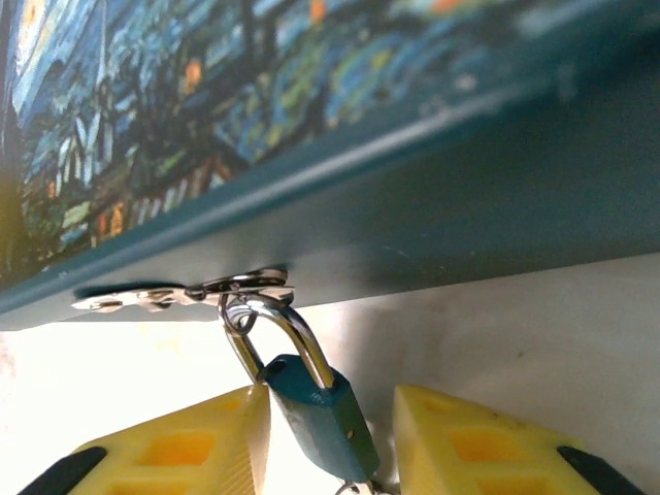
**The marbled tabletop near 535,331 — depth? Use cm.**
8.4 centimetres

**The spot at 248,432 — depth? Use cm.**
7.3 centimetres

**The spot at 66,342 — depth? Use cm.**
25.0 centimetres

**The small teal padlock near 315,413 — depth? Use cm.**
8.2 centimetres

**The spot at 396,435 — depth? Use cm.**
9.1 centimetres

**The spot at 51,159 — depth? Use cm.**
6.6 centimetres

